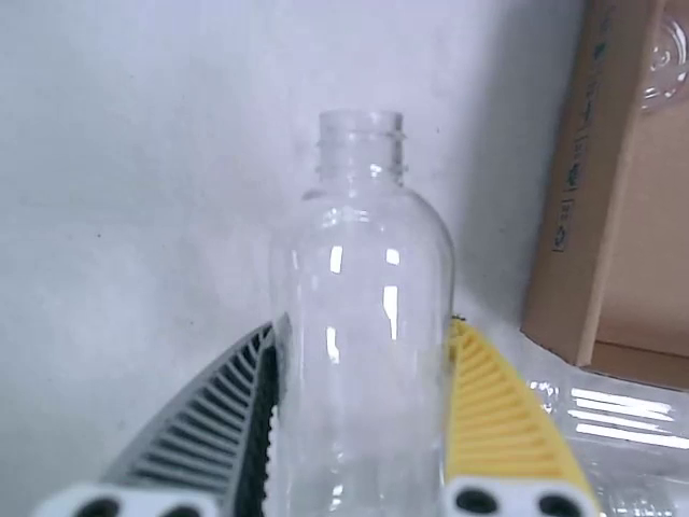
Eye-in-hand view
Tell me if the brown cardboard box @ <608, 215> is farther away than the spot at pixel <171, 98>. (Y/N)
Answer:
N
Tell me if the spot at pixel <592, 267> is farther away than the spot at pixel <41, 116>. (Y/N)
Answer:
N
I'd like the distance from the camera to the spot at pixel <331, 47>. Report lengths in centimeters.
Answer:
20.2 cm
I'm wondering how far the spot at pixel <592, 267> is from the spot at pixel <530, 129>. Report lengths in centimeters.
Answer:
7.5 cm
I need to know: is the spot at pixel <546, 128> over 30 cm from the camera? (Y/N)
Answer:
N
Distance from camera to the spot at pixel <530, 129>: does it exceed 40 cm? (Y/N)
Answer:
N
